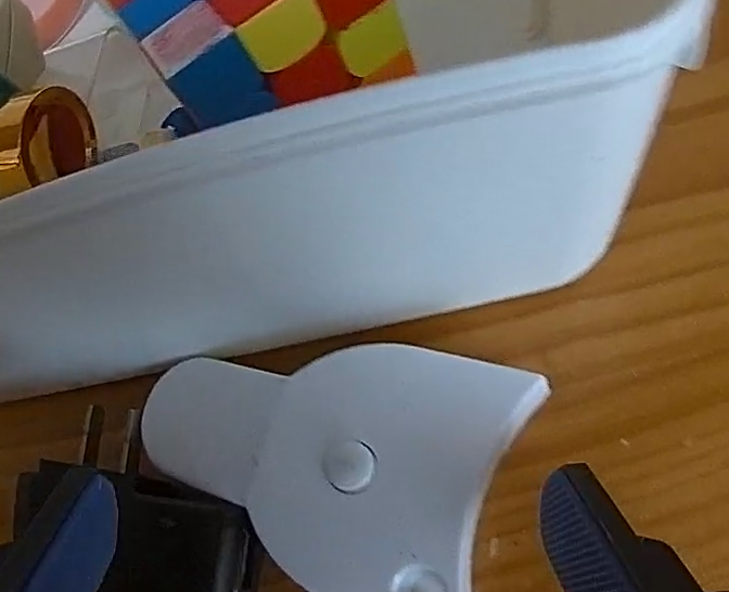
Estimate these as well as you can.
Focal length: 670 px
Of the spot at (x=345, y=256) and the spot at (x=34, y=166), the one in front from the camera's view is the spot at (x=345, y=256).
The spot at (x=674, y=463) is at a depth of 13 cm.
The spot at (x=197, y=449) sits 14 cm from the camera.
